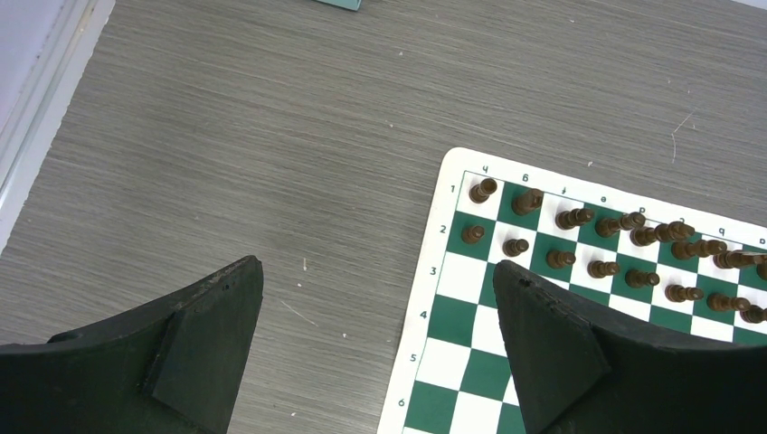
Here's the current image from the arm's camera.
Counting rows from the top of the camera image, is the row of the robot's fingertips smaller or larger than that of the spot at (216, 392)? Smaller.
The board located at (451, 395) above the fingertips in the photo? No.
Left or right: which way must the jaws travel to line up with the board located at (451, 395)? Right.
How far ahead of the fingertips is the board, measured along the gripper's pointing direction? 0.4 in.
